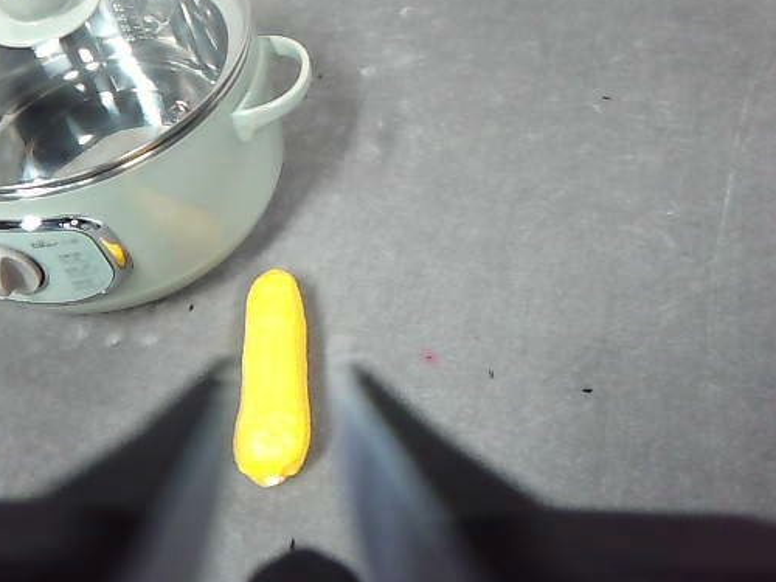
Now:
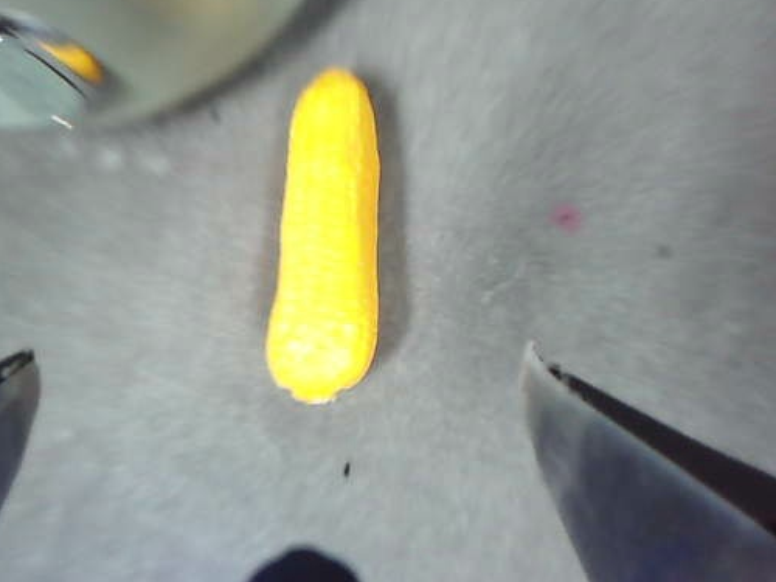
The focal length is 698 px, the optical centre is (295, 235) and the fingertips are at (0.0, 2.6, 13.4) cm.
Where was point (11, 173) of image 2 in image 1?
[33, 351]
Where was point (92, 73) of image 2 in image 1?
[122, 261]
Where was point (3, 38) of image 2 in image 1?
[75, 229]
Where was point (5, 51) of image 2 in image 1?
[75, 238]
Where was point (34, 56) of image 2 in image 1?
[93, 242]
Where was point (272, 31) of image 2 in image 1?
[232, 248]
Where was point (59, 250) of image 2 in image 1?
[70, 406]
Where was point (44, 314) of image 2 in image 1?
[55, 453]
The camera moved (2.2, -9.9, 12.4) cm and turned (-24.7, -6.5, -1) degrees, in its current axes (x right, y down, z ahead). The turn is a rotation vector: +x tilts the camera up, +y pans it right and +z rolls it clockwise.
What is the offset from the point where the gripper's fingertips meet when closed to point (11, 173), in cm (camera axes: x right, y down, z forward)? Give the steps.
In image 1: (33, 351)
Lens distortion: small
With the camera's turn undone = (33, 351) rotated by (24.7, 6.5, 1) degrees = (117, 42)
Shift in y = 42 - 173 = -131 px
Pixels from centre = 42 - 235 = -193 px
Depth = (focal length × move down - pixels from centre × move ahead) / shift = (698 × (-9.9) - (-193) × 12.4) / (-131) = (-6910.2 - (-2393.2)) / (-131) = -4517 / (-131) = 34.5 cm
Right of the camera = (x - centre x) × depth / focal length = (11 - 295) × 34.5 / 698 = -14.0 cm
Down from the camera = (y - centre y) × depth / focal length = (173 - 235) × 34.5 / 698 = -3.1 cm
From the fingertips = (right, down, depth) - fingertips = (-14.0, -3.1, 34.5) - (0.0, 2.6, 13.4) = (-14.0, -5.7, 21.1) cm
Would the fingertips close on that exact spot? no
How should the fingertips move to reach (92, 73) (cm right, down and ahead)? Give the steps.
In image 1: (122, 261)
Lens distortion: small
With the camera's turn undone = (122, 261) rotated by (24.7, 6.5, 1) degrees = (197, -55)
Shift in y = -55 - 73 = -128 px
Pixels from centre = -55 - 235 = -290 px
Depth = (focal length × move down - pixels from centre × move ahead) / shift = (698 × (-9.9) - (-290) × 12.4) / (-128) = (-6910.2 - (-3596)) / (-128) = -3314.2 / (-128) = 25.9 cm
Right of the camera = (x - centre x) × depth / focal length = (92 - 295) × 25.9 / 698 = -7.5 cm
Down from the camera = (y - centre y) × depth / focal length = (73 - 235) × 25.9 / 698 = -6.0 cm
From the fingertips = (right, down, depth) - fingertips = (-7.5, -6.0, 25.9) - (0.0, 2.6, 13.4) = (-7.5, -8.6, 12.5) cm
Would the fingertips close on that exact spot? no
